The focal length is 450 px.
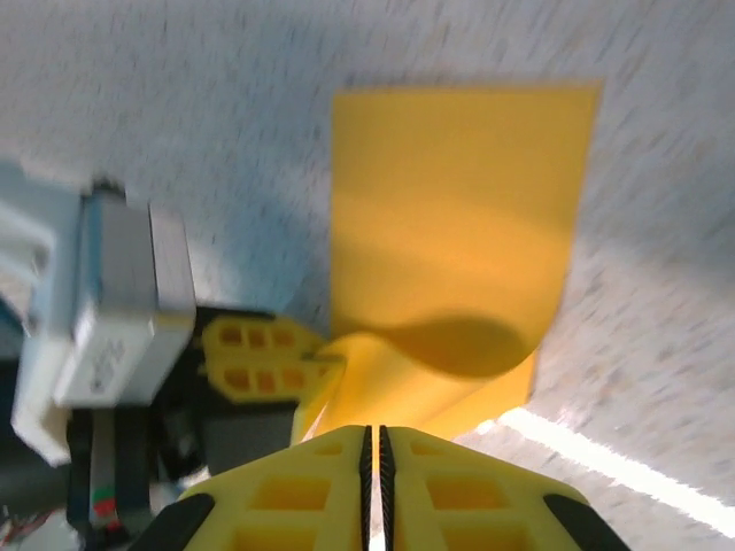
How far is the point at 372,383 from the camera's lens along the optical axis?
0.600 feet

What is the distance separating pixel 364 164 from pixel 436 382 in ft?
0.30

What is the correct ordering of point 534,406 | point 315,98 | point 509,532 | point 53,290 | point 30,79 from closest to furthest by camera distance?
point 509,532 < point 53,290 < point 534,406 < point 315,98 < point 30,79

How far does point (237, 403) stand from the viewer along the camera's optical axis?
6.22 inches

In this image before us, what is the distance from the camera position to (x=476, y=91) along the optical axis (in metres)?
0.15

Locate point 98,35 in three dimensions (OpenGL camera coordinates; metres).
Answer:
(-0.186, 0.168, -0.304)

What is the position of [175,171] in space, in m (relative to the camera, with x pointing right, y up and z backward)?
(-0.118, 0.066, -0.271)

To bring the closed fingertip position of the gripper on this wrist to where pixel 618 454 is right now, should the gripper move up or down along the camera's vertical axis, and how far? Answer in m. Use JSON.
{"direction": "down", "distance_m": 0.021}

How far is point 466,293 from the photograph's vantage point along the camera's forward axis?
16.5 centimetres

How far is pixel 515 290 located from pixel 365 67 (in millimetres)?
105

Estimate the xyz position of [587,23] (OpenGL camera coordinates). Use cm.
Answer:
(6.3, 7.5, -12.9)

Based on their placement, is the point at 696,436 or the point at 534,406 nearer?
the point at 696,436

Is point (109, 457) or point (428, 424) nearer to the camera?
point (109, 457)

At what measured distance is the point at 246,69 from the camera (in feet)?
0.72

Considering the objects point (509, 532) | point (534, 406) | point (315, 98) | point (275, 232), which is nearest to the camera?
point (509, 532)

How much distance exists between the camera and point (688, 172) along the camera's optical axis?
120 mm

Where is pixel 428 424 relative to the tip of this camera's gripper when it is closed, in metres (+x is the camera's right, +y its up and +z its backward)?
(0.022, -0.021, -0.080)

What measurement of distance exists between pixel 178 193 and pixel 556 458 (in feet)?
0.80

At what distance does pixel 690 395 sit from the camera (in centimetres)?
12.7

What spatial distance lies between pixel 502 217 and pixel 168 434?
0.14 m

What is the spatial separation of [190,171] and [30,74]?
10.03 inches

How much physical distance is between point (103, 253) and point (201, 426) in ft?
0.24

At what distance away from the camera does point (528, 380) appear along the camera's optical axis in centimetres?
15.5

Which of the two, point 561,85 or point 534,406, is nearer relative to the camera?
point 561,85

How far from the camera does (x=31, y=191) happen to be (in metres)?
0.11

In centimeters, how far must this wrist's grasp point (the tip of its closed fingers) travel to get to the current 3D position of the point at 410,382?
7.2

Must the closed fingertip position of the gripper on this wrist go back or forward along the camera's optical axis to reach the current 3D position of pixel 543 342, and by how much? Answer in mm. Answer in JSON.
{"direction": "forward", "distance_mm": 58}
